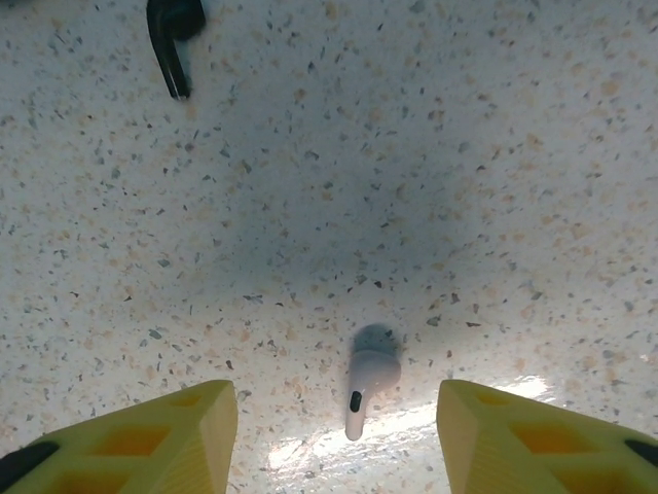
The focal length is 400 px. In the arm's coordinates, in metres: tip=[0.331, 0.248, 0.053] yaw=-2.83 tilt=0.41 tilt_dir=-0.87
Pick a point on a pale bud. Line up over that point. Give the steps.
Pale bud: at (367, 383)
Spot straight below the gripper: (354, 348)
Error right in the picture ~ 0.004 m
Error up in the picture ~ -0.010 m
Picture right, in the arm's axes = (cos(yaw), sin(yaw)) = (cos(-2.83), sin(-2.83)) = (-0.952, -0.307)
Picture up, in the arm's axes = (-sin(yaw), cos(yaw)) = (0.307, -0.952)
Move = error right * picture right + error up * picture up = 0.004 * (-0.952, -0.307) + (-0.010) * (0.307, -0.952) = (-0.007, 0.008) m
Goal = tip + move = (0.331, 0.248) + (-0.007, 0.008) = (0.324, 0.256) m
Length of the move = sqrt((-0.007)**2 + 0.008**2) = 0.011 m
Lined up already (within 0.02 m)? 0.011 < 0.02, so yes
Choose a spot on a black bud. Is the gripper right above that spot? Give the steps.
Black bud: at (173, 36)
Spot straight below the gripper: (354, 348)
Error right in the picture ~ -0.055 m
Error up in the picture ~ 0.097 m
Picture right, in the arm's axes = (cos(yaw), sin(yaw)) = (cos(-2.83), sin(-2.83)) = (-0.952, -0.307)
Picture up, in the arm's axes = (-sin(yaw), cos(yaw)) = (0.307, -0.952)
Move = error right * picture right + error up * picture up = -0.055 * (-0.952, -0.307) + 0.097 * (0.307, -0.952) = (0.082, -0.075) m
Goal = tip + move = (0.331, 0.248) + (0.082, -0.075) = (0.413, 0.173) m
Length of the move = sqrt(0.082**2 + (-0.075)**2) = 0.111 m
Lined up (within 0.02 m)? 0.111 >= 0.02, so no
